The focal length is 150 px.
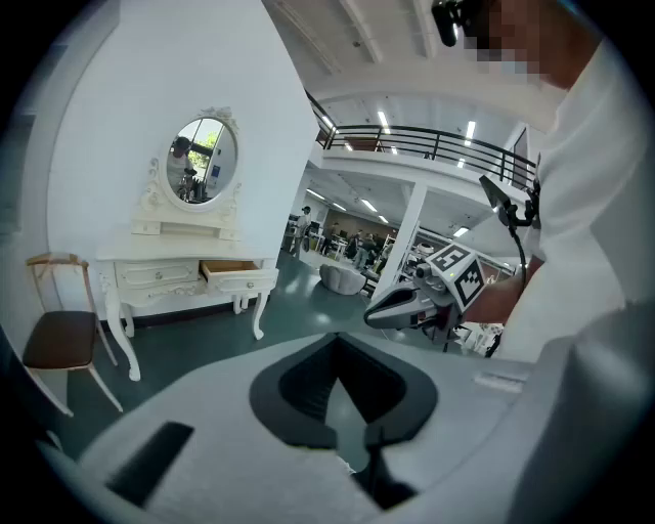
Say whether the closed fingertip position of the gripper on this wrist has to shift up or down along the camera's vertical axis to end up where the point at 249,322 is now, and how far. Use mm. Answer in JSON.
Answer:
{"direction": "down", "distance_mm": 552}

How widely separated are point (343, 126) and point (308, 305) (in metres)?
4.200

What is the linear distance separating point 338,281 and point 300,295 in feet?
2.437

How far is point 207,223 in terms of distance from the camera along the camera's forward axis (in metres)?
0.883

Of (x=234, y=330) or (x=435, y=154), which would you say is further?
(x=435, y=154)

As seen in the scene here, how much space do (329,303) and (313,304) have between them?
300mm

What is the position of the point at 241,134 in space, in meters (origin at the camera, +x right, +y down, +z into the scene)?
(-0.639, -0.906, 0.830)

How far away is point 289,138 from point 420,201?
2420 mm

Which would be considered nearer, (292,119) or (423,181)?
(292,119)

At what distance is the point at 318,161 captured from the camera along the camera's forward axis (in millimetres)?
3308

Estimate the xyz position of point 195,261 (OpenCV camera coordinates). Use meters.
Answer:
(-0.689, 0.003, 0.647)

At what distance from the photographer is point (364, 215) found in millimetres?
5367

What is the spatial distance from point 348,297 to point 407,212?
6.420 ft

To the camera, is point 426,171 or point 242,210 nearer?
point 242,210

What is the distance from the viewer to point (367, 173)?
3013mm

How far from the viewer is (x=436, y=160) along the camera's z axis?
248.3 centimetres

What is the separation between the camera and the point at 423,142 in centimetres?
253.9

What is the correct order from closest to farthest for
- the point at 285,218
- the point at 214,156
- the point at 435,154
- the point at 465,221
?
the point at 214,156
the point at 285,218
the point at 435,154
the point at 465,221

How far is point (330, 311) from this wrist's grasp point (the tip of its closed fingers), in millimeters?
2147

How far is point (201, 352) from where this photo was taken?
0.834 metres

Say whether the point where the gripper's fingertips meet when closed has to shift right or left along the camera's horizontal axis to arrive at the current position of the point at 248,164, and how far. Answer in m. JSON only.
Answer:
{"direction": "left", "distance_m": 0.640}

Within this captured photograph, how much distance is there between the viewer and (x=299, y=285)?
2605 millimetres

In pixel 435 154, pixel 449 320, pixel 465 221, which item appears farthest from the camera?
pixel 465 221

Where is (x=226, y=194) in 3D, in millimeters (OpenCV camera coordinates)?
(-762, -486, 962)

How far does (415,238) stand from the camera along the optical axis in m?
2.814

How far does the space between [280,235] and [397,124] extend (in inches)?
143.94

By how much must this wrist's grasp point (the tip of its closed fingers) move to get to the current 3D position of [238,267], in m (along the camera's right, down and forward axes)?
(-0.619, -0.009, 0.836)
